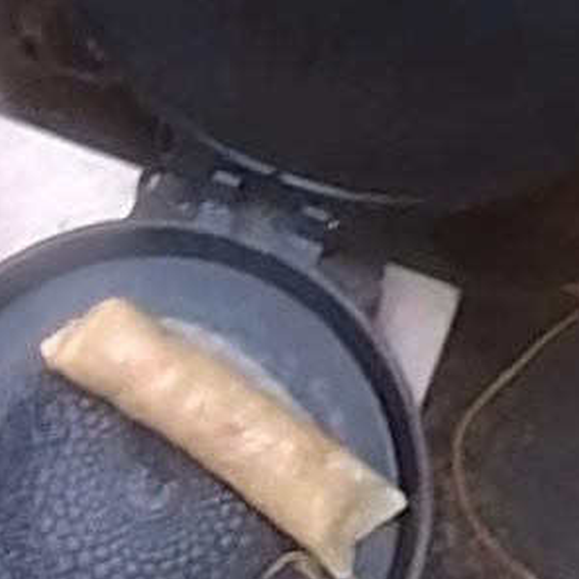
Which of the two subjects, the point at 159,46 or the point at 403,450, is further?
the point at 403,450

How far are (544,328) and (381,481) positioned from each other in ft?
1.780

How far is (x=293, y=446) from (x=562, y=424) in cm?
62.2

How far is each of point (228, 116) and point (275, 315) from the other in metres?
0.148

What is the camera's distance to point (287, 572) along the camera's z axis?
0.788 meters

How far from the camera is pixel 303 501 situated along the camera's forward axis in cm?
77.8

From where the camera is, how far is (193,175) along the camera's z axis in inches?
32.55

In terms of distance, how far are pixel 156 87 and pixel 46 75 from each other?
0.389 meters

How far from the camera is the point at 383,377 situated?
0.834 m

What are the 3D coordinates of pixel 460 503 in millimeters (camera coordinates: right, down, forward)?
(169, 212, 1256)

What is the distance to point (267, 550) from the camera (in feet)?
2.602

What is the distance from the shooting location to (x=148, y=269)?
847mm

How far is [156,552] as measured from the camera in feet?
2.574

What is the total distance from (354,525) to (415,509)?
0.140ft

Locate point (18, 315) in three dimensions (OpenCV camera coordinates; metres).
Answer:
(-0.183, 0.017, 0.830)

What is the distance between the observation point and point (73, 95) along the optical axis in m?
1.136

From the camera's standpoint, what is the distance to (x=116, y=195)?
92.3cm

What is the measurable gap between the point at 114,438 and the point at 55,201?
0.212 m

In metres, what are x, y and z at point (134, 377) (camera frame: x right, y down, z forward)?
(-0.098, 0.055, 0.776)
